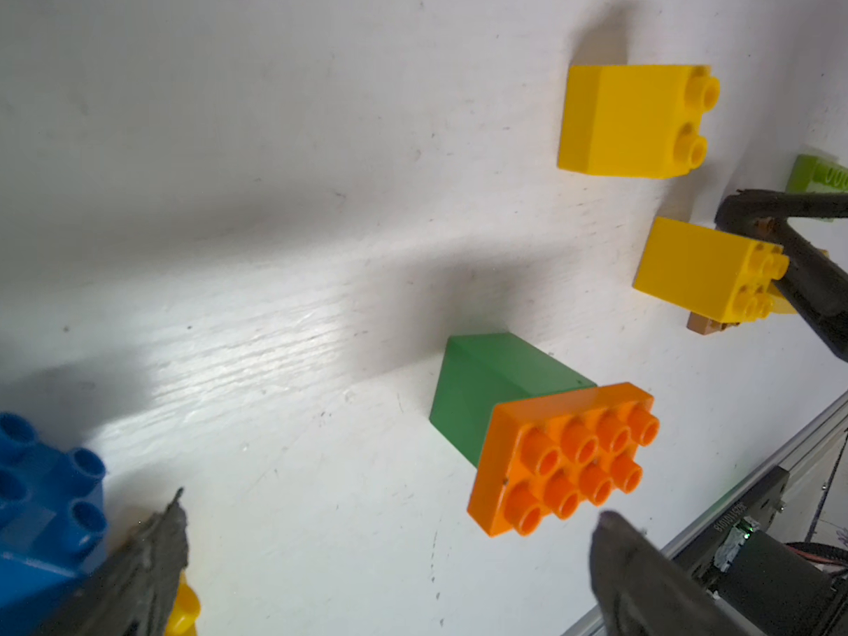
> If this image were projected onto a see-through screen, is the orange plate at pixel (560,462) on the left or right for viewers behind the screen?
left
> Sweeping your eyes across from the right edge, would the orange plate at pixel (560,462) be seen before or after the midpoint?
before
